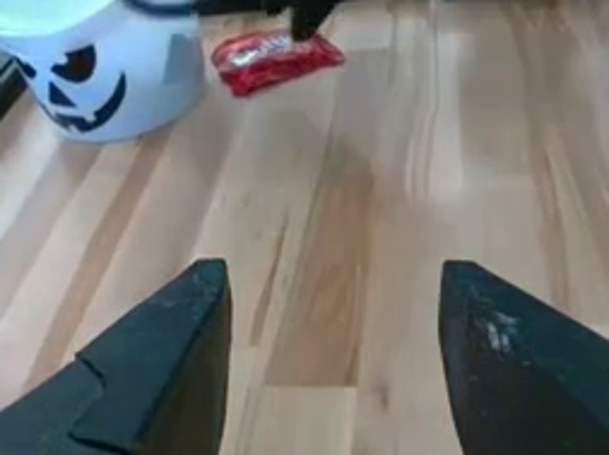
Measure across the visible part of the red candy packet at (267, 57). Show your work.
True span ~ 7.6 cm
Endpoints: (220, 73), (323, 39)
Span in the image = sqrt((323 - 220)**2 + (73 - 39)**2) = 108 px
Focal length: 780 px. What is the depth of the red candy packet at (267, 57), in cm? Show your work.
Depth = focal length * true span / span in the image = 780 * 7.6 / 108 = 54.9 cm
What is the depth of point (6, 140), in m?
0.53
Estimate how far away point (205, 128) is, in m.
0.49
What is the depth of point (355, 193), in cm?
41.0
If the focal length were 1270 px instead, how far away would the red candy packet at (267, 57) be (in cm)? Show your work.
Depth = focal length * true span / span in the image = 1270 * 7.6 / 108 = 89.4 cm
